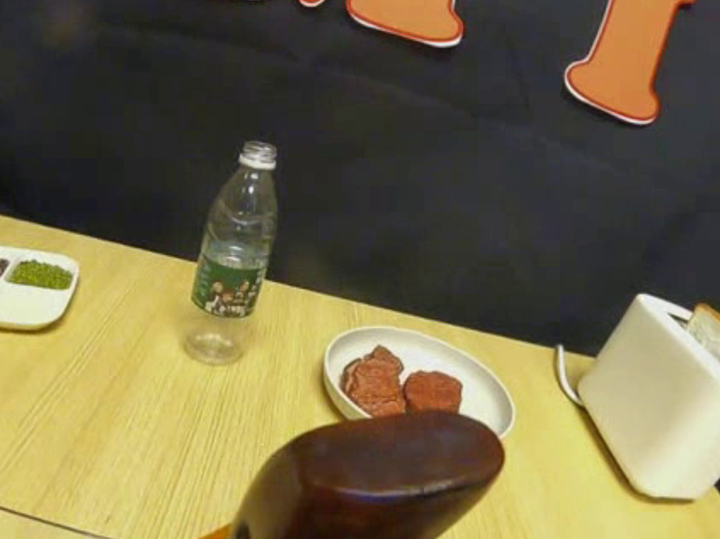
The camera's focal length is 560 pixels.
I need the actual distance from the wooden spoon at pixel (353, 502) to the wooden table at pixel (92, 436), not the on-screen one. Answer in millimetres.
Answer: 370
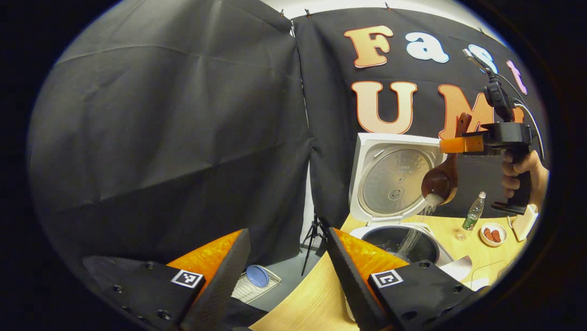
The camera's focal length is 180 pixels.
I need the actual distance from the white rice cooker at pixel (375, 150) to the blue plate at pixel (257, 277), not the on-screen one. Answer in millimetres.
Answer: 1198
